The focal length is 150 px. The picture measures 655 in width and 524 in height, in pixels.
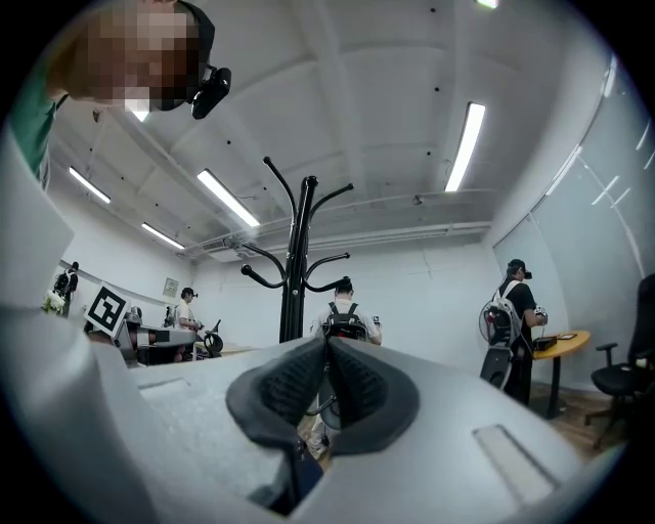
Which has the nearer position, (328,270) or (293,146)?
(293,146)

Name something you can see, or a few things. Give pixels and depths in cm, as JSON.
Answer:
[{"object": "rack", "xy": [298, 267], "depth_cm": 37.8}]

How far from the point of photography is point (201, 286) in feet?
14.081

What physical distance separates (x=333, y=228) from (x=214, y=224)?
10.053ft

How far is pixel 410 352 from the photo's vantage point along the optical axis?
2.199 m

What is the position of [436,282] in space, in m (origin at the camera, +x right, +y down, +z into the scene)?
(2.010, 0.421, 2.538)

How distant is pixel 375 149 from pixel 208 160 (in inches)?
117.96

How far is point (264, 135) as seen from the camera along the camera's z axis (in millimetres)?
1954

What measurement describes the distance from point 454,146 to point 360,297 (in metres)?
3.271

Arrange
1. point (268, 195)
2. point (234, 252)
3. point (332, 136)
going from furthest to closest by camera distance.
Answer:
point (234, 252)
point (268, 195)
point (332, 136)

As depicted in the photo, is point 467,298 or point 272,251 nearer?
point 467,298

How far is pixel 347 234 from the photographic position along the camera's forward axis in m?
2.838

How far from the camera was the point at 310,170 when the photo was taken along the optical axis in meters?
2.649

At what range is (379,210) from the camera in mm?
3082

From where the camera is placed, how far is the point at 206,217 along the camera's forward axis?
318.0 centimetres

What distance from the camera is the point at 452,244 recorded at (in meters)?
2.710

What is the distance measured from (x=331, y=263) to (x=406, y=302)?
169.1 centimetres

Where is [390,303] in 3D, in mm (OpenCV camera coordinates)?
(1118, 781, 2647)
